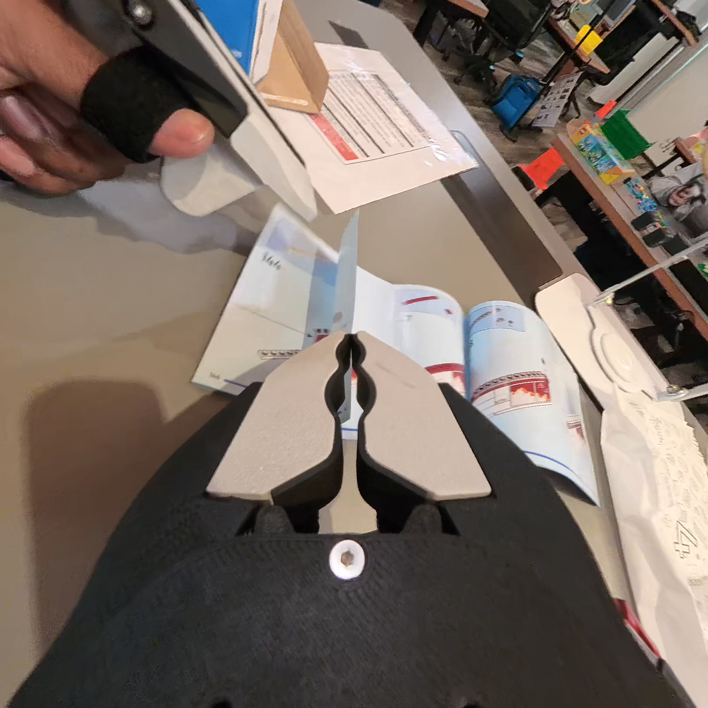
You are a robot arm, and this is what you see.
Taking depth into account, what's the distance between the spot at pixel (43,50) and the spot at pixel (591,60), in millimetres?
approx. 4549 mm
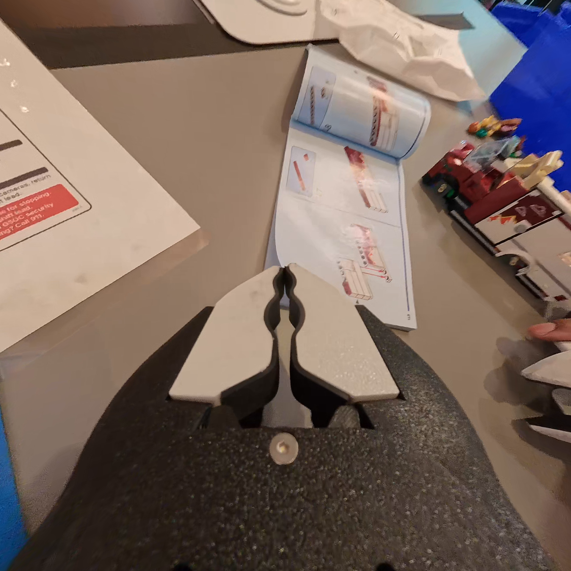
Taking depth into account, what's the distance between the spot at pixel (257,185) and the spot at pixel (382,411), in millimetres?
approx. 193 mm
